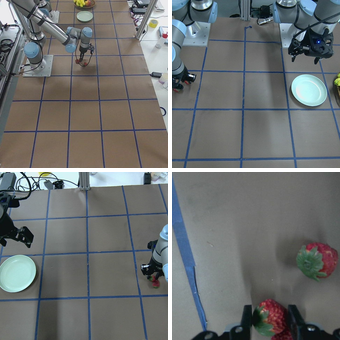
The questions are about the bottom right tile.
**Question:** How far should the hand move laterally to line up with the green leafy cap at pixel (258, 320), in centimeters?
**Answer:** 1.1cm left to line up with the green leafy cap at pixel (258, 320).

